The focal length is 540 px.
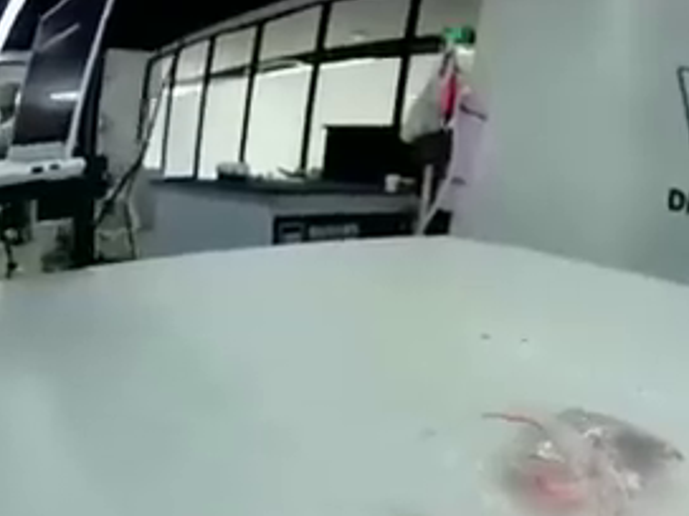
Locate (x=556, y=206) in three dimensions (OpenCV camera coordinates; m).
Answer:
(1.010, -0.268, 2.447)

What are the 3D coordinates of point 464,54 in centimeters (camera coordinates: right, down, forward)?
(58.1, -110.1, 267.2)

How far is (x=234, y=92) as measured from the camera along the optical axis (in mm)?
5162

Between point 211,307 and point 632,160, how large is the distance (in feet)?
7.940

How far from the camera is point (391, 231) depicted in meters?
2.636

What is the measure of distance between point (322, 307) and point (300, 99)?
426.0 centimetres

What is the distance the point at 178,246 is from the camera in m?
2.735

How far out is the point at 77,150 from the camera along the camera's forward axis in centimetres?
69.5

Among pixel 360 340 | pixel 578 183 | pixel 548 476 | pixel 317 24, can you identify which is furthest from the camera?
pixel 317 24

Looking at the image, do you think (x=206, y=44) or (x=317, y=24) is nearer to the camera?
(x=317, y=24)

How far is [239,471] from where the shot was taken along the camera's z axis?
0.229 metres

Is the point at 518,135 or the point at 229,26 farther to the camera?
the point at 229,26

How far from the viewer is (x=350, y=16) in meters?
4.113

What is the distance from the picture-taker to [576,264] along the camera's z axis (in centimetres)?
86.4

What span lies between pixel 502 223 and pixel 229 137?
134.49 inches

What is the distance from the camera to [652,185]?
227.8 centimetres

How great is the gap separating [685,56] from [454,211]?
1.452 m

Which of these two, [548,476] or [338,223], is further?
[338,223]

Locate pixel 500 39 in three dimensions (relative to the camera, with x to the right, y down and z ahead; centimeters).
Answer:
(74.1, -116.8, 256.1)

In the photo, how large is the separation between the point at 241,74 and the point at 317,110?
48.98 inches

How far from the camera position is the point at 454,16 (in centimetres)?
345.1

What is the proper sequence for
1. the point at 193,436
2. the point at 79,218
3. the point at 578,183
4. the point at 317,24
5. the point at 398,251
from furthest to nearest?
the point at 317,24, the point at 578,183, the point at 398,251, the point at 79,218, the point at 193,436

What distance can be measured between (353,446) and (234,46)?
5552 mm
